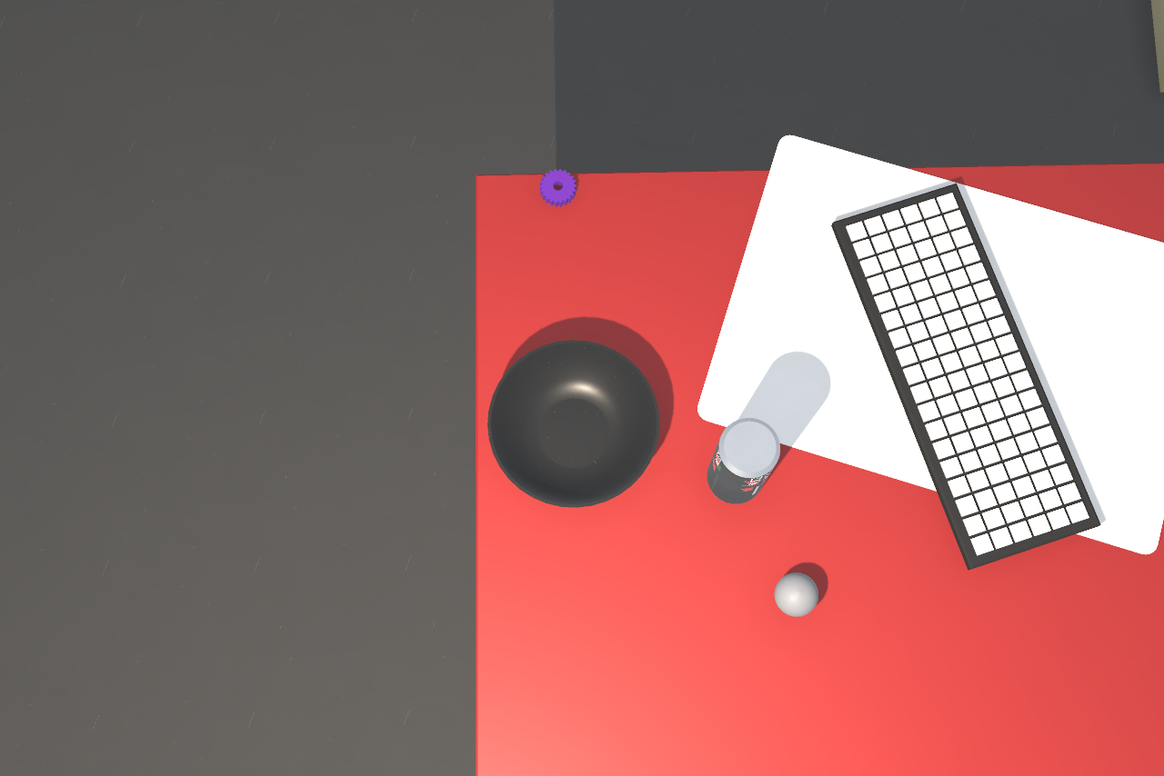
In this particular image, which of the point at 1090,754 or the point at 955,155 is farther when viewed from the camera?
the point at 955,155

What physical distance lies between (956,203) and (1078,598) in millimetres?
395

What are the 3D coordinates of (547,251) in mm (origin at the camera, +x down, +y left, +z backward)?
(-134, 33, -1469)

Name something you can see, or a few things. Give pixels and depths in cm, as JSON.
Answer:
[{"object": "bowl", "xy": [573, 423], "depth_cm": 142.1}, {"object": "keyboard", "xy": [964, 377], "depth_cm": 141.7}]

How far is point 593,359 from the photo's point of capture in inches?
55.49

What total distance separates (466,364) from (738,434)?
836mm

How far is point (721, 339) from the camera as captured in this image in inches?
56.87

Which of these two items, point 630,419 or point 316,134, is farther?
point 316,134

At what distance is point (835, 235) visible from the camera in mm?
1469

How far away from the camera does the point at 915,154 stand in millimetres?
2143

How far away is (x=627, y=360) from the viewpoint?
4.567 ft

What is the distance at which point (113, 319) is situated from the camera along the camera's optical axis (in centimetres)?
208.1

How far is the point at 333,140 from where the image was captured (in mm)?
2149

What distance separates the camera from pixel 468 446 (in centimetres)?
203.5

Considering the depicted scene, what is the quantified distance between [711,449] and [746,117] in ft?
2.859

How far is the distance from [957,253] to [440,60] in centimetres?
99.0

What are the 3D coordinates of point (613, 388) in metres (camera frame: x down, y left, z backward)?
(0.000, -0.030, -1.418)
